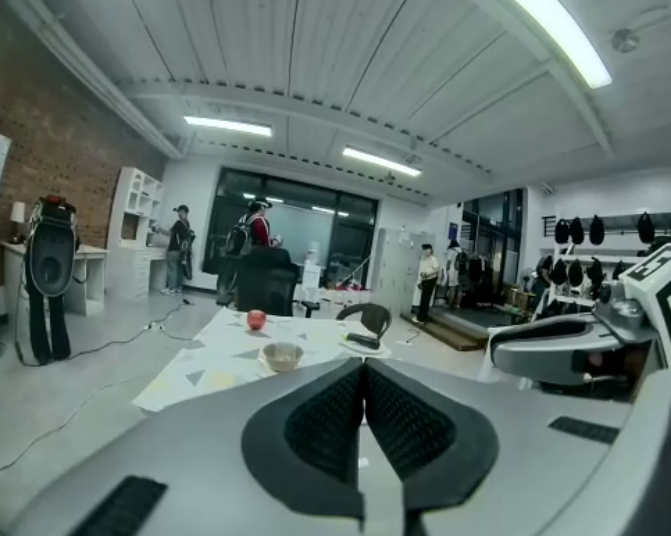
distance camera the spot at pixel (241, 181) 4.11 m
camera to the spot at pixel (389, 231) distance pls 4.06 m
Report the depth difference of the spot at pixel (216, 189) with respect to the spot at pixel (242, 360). 3.31 m
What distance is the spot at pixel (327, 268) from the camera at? 4.42 m
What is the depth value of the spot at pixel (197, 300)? 3.29 m
